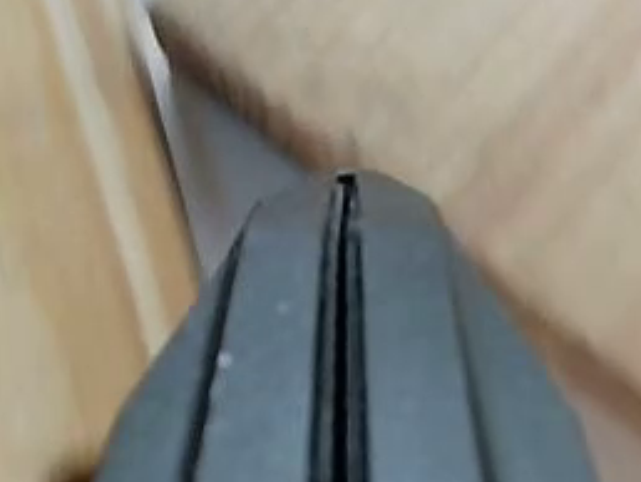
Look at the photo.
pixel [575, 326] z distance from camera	88 mm
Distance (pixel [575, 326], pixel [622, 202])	17 mm
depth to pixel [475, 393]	62 mm
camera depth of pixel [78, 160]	106 mm
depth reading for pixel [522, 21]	101 mm
